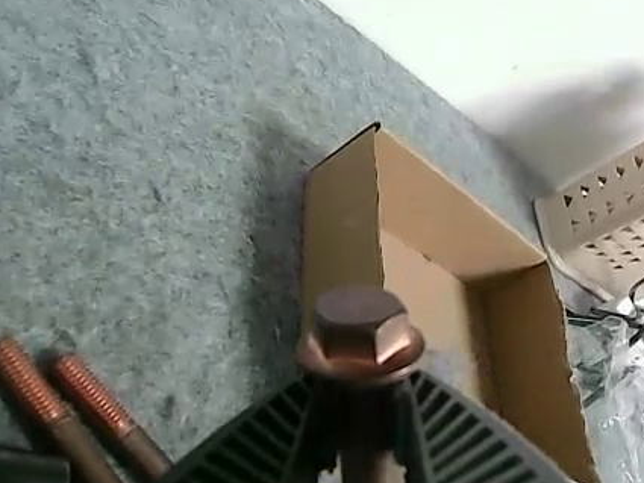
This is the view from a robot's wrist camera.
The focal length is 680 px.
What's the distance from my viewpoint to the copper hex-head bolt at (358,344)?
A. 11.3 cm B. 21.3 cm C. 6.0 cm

A. 11.3 cm

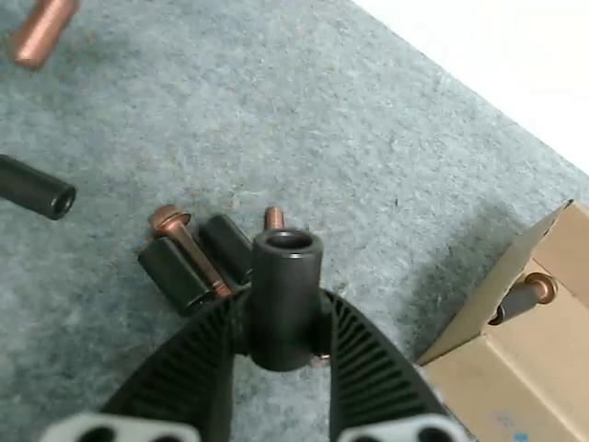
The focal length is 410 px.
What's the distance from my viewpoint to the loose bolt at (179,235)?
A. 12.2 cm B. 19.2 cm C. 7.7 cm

B. 19.2 cm

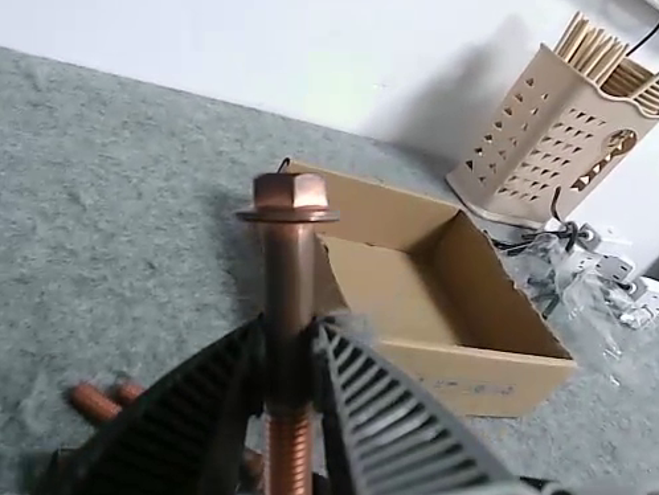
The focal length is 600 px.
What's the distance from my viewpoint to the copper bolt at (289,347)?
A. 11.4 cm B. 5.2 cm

A. 11.4 cm

